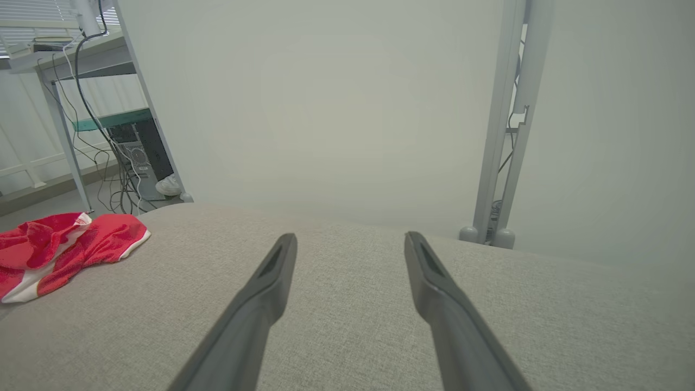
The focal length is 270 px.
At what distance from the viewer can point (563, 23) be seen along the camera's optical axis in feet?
1.34

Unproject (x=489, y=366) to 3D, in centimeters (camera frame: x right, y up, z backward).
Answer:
(3.1, -3.3, -5.8)

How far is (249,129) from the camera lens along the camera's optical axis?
0.75 meters

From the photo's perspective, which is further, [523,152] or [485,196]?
[485,196]

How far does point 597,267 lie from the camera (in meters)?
0.30

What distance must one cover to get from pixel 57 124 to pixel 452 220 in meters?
1.94

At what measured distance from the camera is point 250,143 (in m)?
0.77

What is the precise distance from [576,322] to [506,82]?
428mm

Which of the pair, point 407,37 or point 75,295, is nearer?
point 75,295

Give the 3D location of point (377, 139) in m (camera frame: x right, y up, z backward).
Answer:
(0.069, 0.179, -0.616)

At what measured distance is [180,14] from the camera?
26.05 inches

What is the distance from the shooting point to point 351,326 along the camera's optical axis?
23.6 centimetres

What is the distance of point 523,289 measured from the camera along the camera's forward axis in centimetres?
26.6

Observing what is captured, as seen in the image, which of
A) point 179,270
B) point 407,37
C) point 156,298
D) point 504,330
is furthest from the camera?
point 407,37

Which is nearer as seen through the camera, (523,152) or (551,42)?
(551,42)

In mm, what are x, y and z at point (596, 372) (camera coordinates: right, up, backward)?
(180, -112, -185)

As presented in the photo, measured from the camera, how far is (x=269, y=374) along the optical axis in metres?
0.20

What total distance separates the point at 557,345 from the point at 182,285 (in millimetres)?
368

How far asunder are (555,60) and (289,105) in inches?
21.37

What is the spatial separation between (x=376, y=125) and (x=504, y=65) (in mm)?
261

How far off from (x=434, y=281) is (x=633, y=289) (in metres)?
0.33

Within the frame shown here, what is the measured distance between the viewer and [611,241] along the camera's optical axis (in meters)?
0.51

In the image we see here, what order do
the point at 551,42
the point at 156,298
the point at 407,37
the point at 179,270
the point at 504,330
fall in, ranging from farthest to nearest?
1. the point at 407,37
2. the point at 551,42
3. the point at 179,270
4. the point at 156,298
5. the point at 504,330
